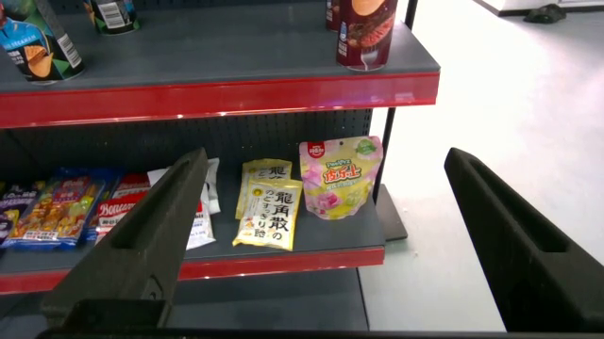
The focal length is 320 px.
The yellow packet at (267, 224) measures one hundred twenty-one millimetres across.
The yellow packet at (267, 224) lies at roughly seven hundred twenty-two millimetres from the camera.
